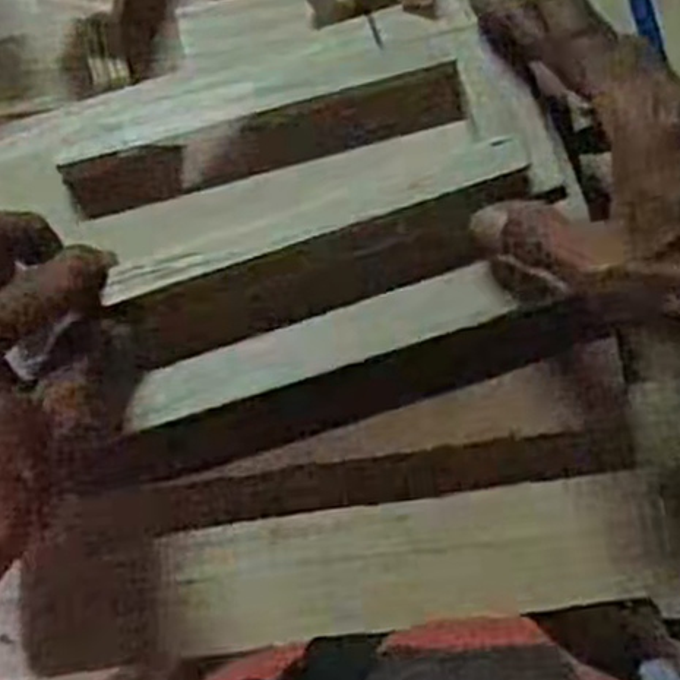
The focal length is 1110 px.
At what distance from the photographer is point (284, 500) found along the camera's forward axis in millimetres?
464

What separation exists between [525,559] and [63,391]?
0.671 ft

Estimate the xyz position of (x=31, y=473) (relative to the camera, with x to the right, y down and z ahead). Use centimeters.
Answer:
(-10.1, 4.3, 36.1)

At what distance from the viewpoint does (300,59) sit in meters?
0.449

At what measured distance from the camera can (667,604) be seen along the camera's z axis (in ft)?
1.588

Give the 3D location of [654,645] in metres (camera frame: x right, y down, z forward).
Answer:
(0.130, 0.125, 0.486)

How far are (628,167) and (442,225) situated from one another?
7.4 cm

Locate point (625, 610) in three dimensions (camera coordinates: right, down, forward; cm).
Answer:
(11.9, 11.2, 49.1)

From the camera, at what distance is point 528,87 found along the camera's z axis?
0.445 m

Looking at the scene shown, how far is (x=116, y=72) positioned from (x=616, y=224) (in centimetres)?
22.2

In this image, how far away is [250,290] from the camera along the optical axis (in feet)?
1.378

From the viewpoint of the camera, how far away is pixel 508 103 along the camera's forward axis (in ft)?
1.431

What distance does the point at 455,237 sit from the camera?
42.3 cm

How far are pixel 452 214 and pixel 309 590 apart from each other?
0.167m

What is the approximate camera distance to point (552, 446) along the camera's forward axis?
0.464 m

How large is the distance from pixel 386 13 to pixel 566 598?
251 mm

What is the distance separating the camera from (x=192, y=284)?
412 mm
